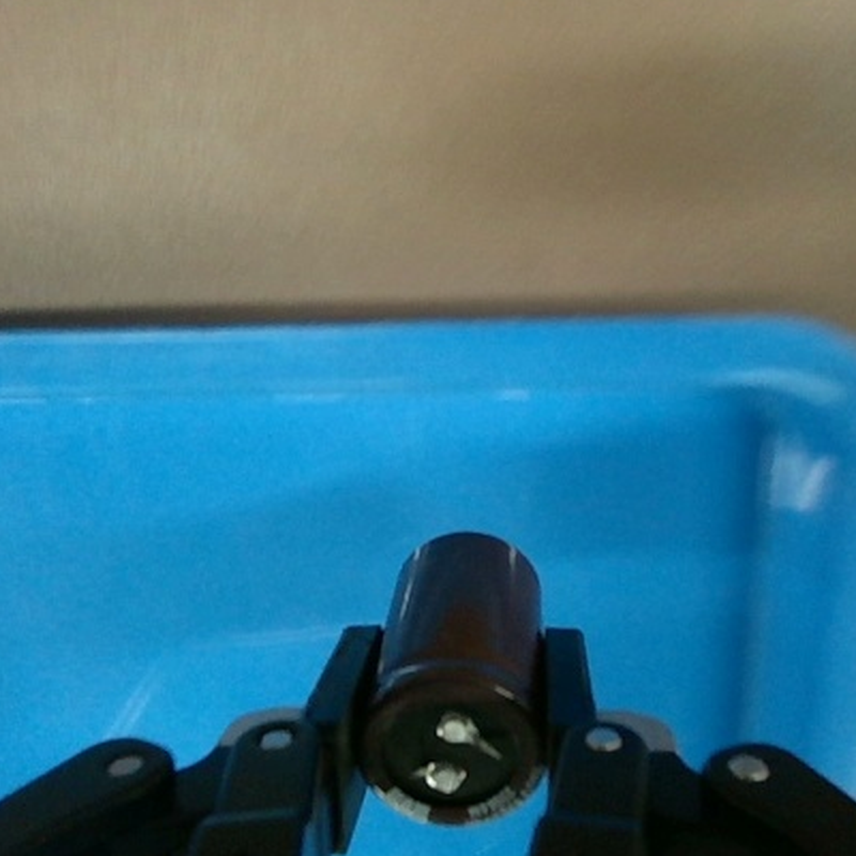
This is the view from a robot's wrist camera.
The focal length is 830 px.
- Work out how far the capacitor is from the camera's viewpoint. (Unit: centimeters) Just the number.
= 13
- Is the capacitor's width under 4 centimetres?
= Yes.
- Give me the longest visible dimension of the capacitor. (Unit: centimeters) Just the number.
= 5
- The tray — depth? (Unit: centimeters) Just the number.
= 22
